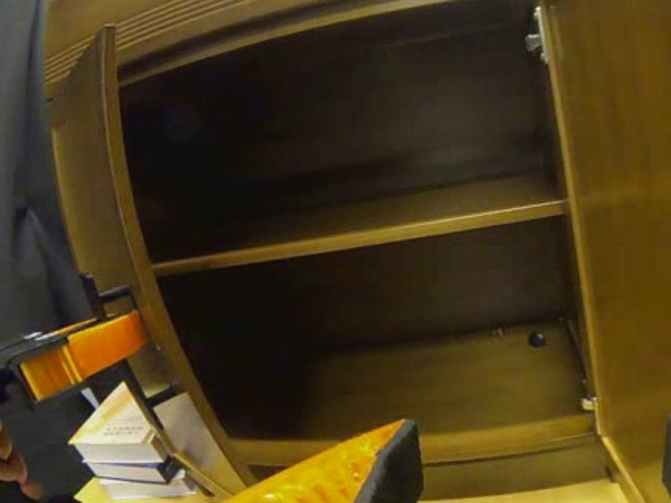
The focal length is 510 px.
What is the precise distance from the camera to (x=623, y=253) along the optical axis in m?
0.259

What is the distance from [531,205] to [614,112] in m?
0.183

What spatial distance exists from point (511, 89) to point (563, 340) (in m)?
0.456

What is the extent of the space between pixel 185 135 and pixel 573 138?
63.5cm

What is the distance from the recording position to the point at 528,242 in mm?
783

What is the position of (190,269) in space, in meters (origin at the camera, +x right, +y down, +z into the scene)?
(-0.153, 0.022, 0.504)

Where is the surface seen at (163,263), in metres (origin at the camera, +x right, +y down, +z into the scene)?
(-0.187, 0.016, 0.513)

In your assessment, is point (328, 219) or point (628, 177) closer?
point (628, 177)

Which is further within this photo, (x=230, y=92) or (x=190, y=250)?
(x=230, y=92)

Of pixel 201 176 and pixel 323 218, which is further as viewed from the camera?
pixel 201 176

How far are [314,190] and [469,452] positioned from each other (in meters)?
0.500

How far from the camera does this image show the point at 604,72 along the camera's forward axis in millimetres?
220

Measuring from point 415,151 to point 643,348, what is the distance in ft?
1.806

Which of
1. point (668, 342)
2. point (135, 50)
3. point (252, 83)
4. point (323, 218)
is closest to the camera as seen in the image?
point (668, 342)

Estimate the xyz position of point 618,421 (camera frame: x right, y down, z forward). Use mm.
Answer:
(225, 172, 351)

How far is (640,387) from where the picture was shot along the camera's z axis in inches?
10.57

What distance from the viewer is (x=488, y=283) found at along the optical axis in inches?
32.26

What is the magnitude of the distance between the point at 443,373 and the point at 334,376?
0.190m

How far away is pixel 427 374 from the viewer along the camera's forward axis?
2.386 ft

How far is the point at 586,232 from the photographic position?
352 mm

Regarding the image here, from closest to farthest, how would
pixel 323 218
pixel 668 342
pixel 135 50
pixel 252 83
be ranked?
pixel 668 342, pixel 135 50, pixel 323 218, pixel 252 83

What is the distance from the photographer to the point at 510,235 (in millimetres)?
784

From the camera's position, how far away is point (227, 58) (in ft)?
1.569
